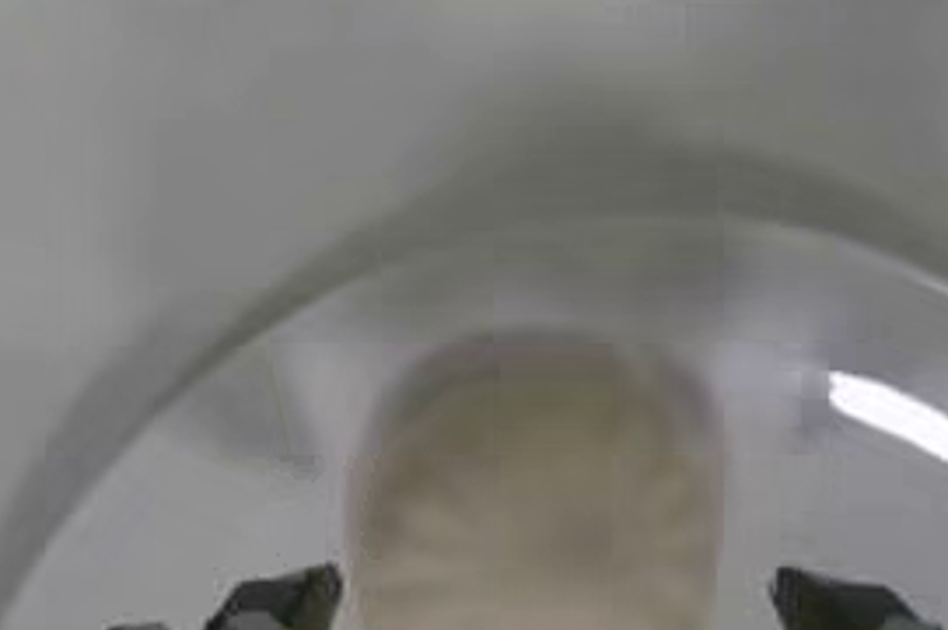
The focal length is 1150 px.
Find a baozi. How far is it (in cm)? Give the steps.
Position in the image: (533, 509)
Edge pixels: (348, 512), (718, 512)
Apparent size = 718 - 348 = 370 px
Real size ≈ 8.6 cm
Depth = focal length · real size / apparent size = 1150 · 8.6 / 370 = 26.7 cm
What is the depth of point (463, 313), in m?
0.26
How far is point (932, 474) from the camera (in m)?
0.27
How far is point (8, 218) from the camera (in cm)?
26.8
